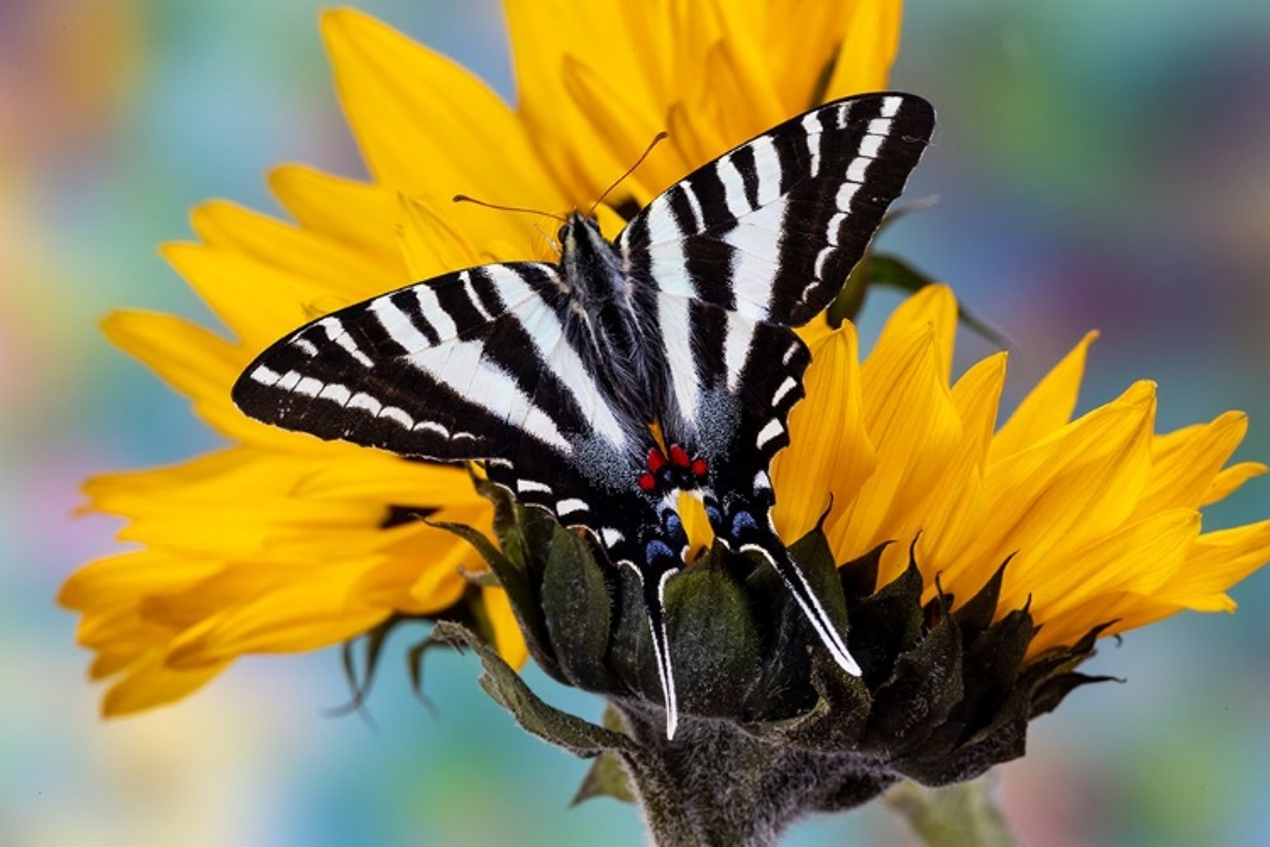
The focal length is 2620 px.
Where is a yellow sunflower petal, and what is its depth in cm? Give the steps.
Pixel: (898, 441)
Edge pixels: (884, 580), (928, 322)
Size in the image = √((928 − 884)² + (580 − 322)²) = 262 px
True size ≈ 2.4 cm
Distance = focal length × true size / size in the image = 2620 × 2.4 / 262 = 24.0 cm
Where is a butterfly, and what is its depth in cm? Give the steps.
Pixel: (623, 353)
Edge pixels: (248, 414), (928, 139)
Size in the image = √((928 − 248)² + (414 − 139)²) = 734 px
True size ≈ 7.1 cm
Distance = focal length × true size / size in the image = 2620 × 7.1 / 734 = 25.3 cm
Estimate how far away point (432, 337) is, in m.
0.256
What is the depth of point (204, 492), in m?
0.297
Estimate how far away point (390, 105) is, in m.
0.296
